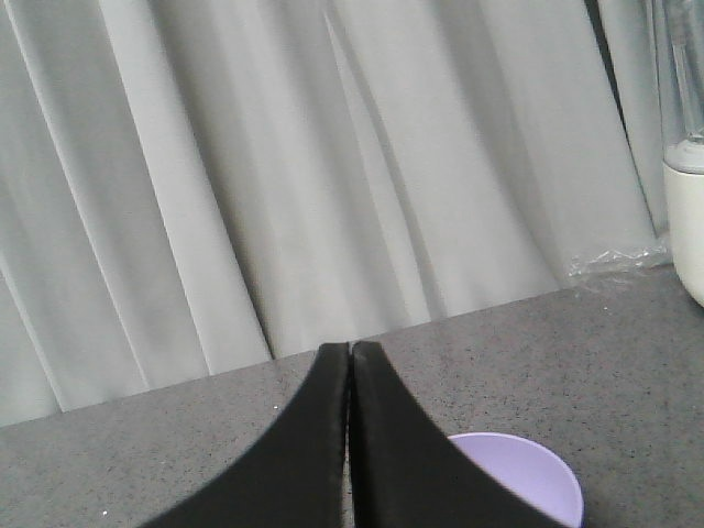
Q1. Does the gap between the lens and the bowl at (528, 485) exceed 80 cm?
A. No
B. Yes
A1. A. No

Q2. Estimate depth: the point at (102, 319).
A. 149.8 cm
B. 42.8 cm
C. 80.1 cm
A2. C. 80.1 cm

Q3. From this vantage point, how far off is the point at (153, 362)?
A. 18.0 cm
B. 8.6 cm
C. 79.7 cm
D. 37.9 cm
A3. C. 79.7 cm

